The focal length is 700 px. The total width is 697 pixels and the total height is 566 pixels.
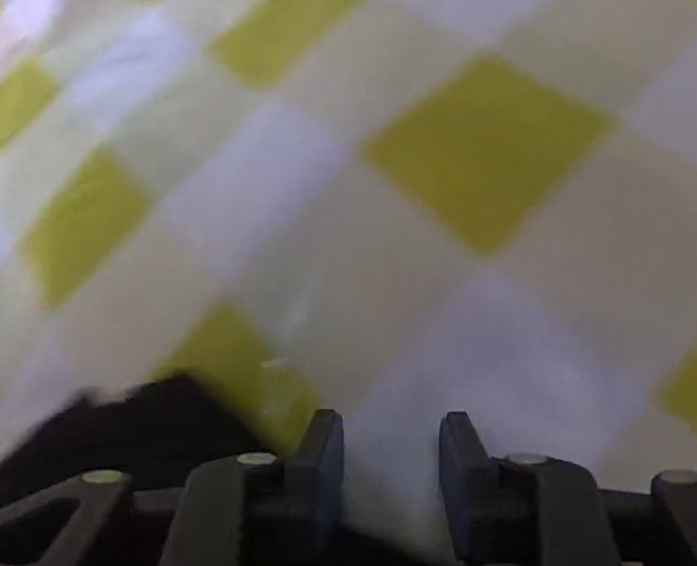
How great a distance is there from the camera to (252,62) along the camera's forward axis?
10.32 inches

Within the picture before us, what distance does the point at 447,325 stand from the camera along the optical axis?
17.8cm

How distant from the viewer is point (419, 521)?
157 millimetres

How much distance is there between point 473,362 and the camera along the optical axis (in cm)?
17.2

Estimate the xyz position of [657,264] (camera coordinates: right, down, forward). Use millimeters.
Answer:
(76, -4, 163)

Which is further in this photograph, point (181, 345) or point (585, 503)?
point (181, 345)

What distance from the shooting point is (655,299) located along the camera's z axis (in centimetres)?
16.0

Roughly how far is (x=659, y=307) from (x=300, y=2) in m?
0.19

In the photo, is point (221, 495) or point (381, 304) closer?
point (221, 495)

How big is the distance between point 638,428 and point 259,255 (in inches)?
4.69

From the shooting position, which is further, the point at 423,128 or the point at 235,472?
the point at 423,128

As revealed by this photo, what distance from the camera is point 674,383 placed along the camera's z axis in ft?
0.49

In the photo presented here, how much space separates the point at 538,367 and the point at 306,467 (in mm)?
85

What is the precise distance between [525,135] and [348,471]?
0.347 ft

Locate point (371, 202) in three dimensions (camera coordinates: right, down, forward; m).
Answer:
(0.007, -0.023, 0.205)

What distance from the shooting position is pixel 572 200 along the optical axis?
0.593 feet

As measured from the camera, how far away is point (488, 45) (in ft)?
0.72
